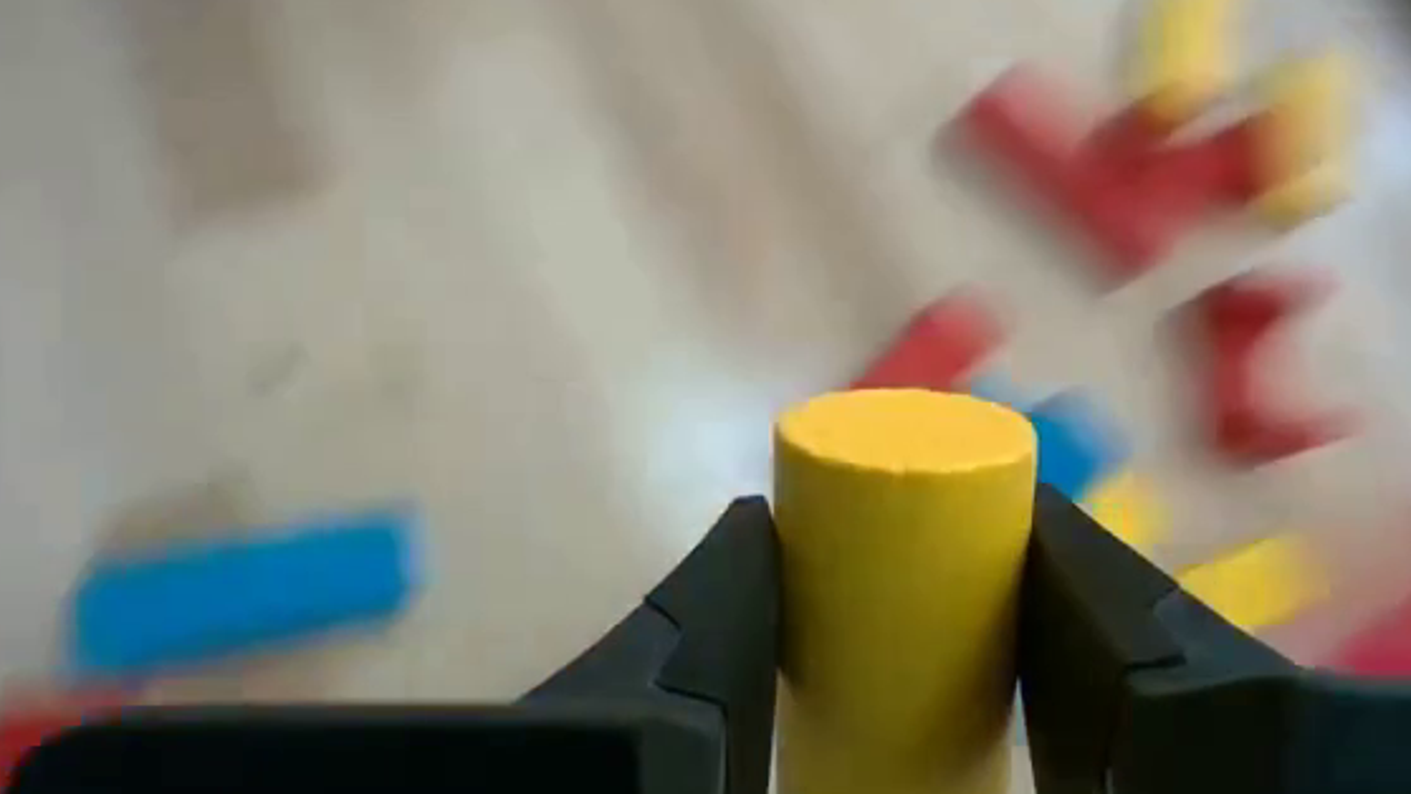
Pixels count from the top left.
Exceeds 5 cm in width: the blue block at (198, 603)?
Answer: no
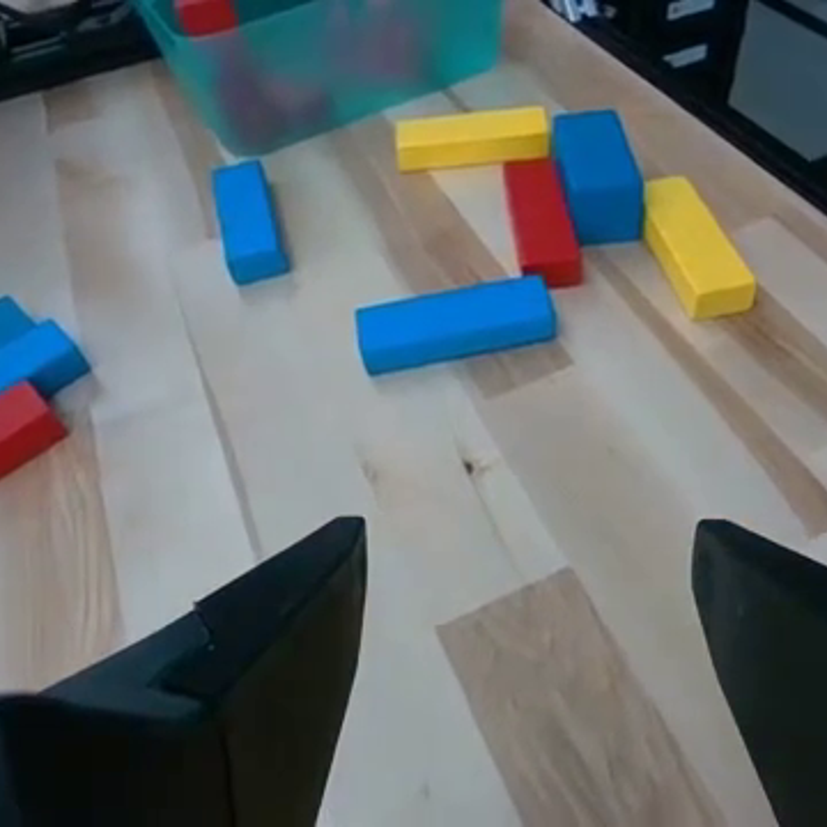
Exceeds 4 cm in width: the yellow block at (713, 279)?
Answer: no
